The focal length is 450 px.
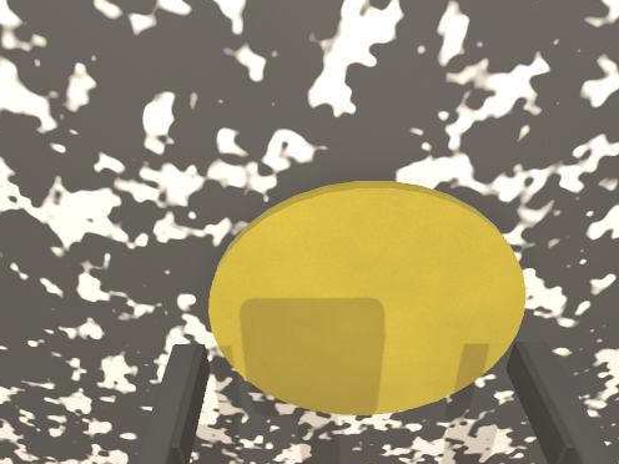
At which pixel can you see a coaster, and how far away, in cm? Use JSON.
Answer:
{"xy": [366, 298], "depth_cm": 13.7}

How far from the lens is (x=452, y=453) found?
0.630 ft

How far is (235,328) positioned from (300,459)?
0.284 ft

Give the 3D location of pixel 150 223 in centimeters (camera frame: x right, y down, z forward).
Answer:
(-4.5, -0.2, 12.7)

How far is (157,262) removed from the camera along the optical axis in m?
0.135

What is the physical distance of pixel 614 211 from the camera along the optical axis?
12.3cm

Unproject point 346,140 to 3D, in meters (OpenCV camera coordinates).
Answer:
(0.009, -0.023, 0.112)

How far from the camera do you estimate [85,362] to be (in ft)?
0.529

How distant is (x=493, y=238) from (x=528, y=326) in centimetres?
4.3

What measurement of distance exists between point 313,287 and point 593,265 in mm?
82

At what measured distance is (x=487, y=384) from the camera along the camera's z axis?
0.545 ft

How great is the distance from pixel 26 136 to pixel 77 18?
3.5 centimetres

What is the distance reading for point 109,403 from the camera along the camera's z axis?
175 millimetres

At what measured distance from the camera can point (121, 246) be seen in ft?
0.430

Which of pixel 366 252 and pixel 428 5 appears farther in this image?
pixel 366 252

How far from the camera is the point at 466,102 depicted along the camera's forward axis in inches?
4.18
